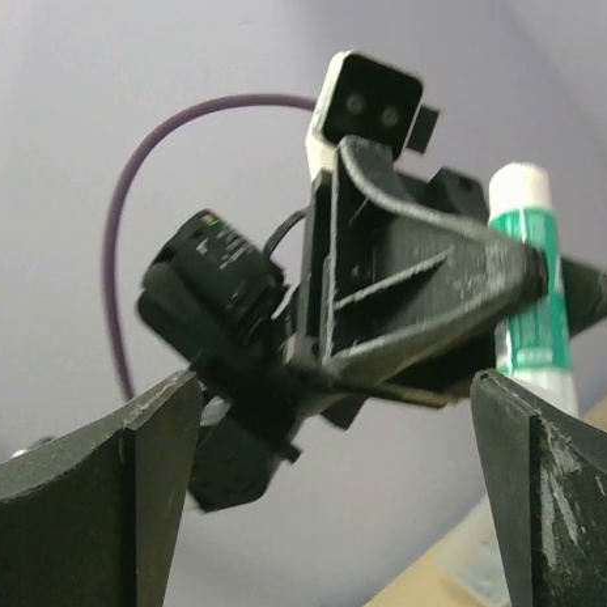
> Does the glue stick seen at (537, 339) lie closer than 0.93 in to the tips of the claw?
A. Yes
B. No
B. No
